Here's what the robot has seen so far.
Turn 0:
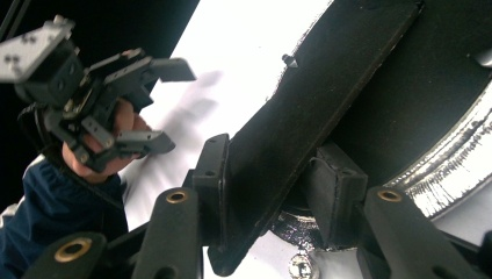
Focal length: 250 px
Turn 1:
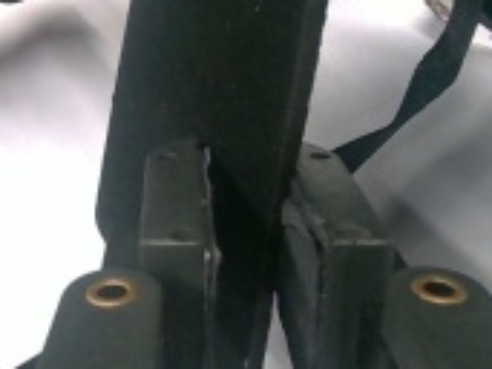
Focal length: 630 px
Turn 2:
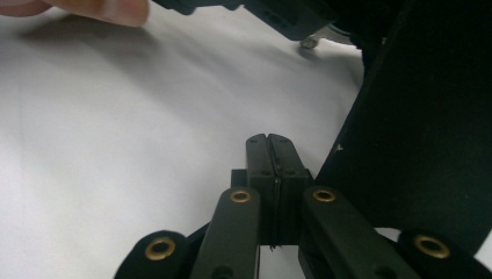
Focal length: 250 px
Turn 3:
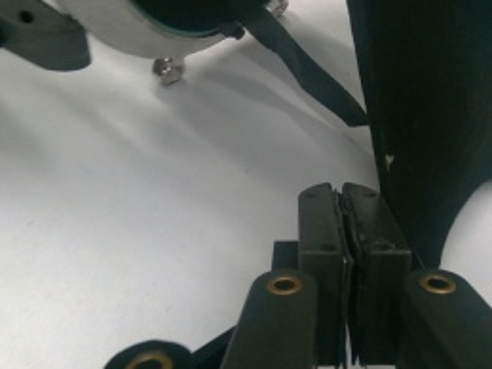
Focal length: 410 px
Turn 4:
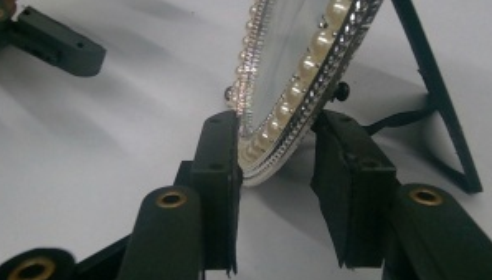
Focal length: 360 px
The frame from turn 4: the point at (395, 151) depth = 179 mm
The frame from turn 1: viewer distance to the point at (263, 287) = 88 mm
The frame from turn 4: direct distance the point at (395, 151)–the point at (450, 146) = 27 mm
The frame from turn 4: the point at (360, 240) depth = 77 mm
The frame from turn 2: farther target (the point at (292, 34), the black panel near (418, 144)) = The point at (292, 34)
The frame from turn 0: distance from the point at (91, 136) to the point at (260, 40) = 168 mm
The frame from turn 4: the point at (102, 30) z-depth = 264 mm
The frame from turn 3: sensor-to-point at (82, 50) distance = 117 mm
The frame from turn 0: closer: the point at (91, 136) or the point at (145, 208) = The point at (91, 136)
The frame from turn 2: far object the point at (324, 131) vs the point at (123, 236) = The point at (324, 131)
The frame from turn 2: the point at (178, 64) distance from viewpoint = 149 mm
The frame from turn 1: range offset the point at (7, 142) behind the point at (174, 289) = 155 mm
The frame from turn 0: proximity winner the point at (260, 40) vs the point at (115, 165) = The point at (260, 40)
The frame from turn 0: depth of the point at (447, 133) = 74 mm
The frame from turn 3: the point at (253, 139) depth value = 147 mm
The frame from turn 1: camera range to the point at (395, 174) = 161 mm
